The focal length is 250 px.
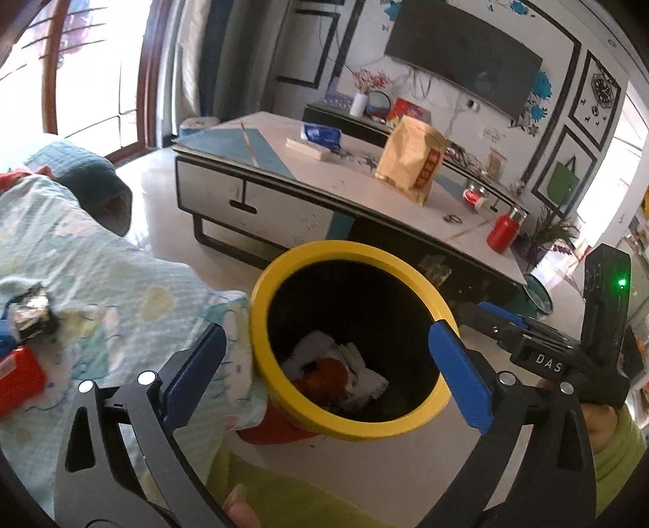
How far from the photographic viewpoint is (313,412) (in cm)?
18.9

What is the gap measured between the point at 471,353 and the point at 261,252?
973mm

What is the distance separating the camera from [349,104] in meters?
1.816

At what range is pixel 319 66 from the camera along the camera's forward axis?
1.749 m

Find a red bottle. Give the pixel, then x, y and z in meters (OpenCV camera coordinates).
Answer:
(503, 230), at (0.605, -0.097, 0.685)

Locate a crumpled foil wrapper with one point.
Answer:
[31, 315]

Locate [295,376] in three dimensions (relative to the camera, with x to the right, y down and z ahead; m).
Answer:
(-0.050, 0.202, 0.395)

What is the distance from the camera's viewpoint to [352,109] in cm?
171.8

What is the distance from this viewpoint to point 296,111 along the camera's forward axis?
6.769 feet

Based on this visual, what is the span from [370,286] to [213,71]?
202.4 centimetres

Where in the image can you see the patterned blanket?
[106,280]

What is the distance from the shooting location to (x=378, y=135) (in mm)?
1645

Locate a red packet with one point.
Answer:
[18,378]

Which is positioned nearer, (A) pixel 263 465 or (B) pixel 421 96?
(A) pixel 263 465

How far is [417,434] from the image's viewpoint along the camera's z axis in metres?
0.622

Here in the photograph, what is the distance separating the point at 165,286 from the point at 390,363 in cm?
37.4

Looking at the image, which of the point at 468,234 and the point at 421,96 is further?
the point at 421,96

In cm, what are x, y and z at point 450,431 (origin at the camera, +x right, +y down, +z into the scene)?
(44.0, 60.6, 64.0)

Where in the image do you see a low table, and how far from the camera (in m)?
(284, 163), 0.733 m

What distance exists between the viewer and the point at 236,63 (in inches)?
59.80

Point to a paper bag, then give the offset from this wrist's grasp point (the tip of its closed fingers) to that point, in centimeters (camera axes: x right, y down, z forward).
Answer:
[412, 163], offset (27.0, -32.9, 56.7)

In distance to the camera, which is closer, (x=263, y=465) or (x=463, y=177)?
(x=263, y=465)

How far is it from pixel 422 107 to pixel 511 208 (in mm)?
1526
